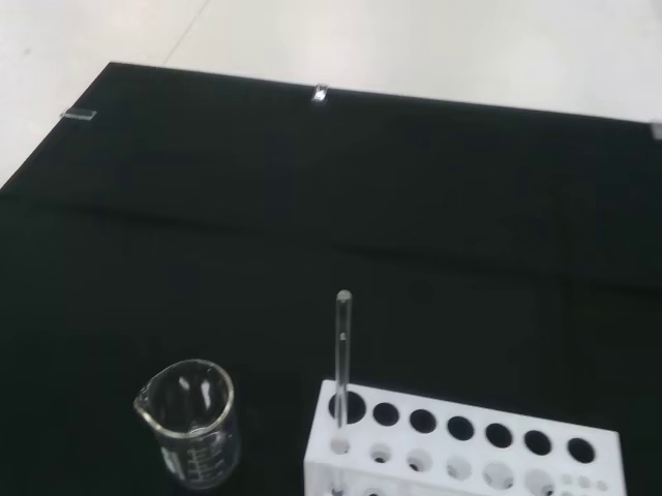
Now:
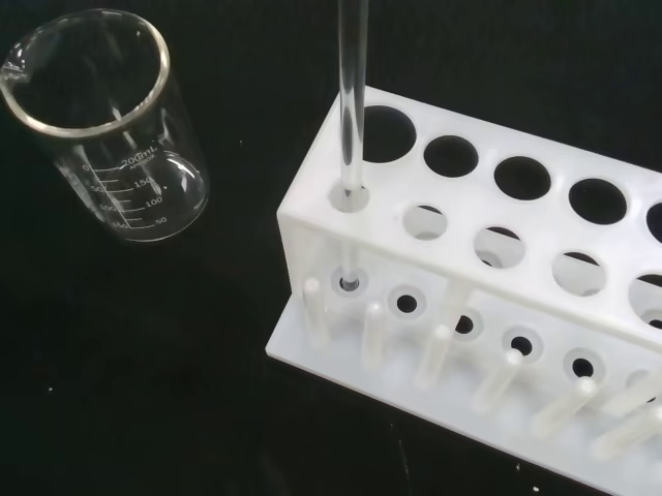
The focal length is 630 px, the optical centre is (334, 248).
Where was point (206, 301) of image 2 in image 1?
out of view
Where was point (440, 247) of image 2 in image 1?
[391, 466]
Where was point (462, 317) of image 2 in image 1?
out of view
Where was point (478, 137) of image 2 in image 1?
[398, 402]
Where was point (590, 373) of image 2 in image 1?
out of view
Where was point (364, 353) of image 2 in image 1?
out of view
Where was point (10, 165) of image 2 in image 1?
[108, 451]
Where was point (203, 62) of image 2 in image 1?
[219, 361]
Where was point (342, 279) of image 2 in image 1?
[333, 490]
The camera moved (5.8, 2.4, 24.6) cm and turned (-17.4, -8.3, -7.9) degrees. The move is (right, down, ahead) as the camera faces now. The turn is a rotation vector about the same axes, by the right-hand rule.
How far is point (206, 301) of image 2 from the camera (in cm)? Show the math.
Same point in image 1: out of view, so can't triangulate
Depth by eye ≈ 31.8 cm
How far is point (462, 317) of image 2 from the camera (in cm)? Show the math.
Same point in image 1: out of view, so can't triangulate
Depth by eye ≈ 30.9 cm
